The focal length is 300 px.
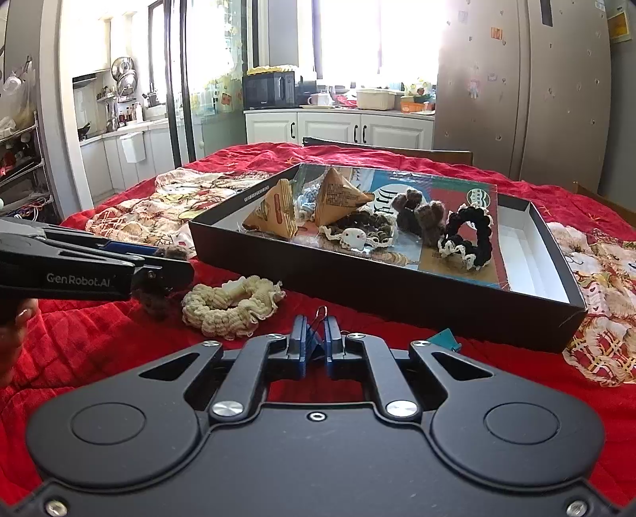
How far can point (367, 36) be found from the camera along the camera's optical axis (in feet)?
5.790

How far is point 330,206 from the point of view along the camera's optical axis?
27.1cm

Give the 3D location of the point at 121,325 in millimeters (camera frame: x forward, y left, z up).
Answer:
(183, 147, -56)

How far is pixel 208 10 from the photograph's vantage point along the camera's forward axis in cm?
154.5

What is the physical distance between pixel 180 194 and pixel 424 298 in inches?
15.66

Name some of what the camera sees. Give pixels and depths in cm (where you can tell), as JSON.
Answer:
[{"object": "blue binder clip", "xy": [314, 338]}, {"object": "black box", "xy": [358, 286], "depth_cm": 19.3}]

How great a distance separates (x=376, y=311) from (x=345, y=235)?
3.39 inches

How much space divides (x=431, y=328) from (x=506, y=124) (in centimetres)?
130.0

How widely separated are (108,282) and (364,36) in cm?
236.2

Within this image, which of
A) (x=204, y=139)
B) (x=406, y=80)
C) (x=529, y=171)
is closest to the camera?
(x=529, y=171)

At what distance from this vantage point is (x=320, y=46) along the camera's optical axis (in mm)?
1945

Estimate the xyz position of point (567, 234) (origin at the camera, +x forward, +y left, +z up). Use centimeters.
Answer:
(28.0, -32.4, 2.0)

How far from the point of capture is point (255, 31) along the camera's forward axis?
190.4cm

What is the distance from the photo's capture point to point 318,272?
0.664 ft

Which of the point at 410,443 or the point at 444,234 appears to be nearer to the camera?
the point at 410,443

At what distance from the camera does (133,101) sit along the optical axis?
293.0 centimetres

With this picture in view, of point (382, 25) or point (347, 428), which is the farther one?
point (382, 25)

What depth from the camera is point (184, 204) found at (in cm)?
39.5
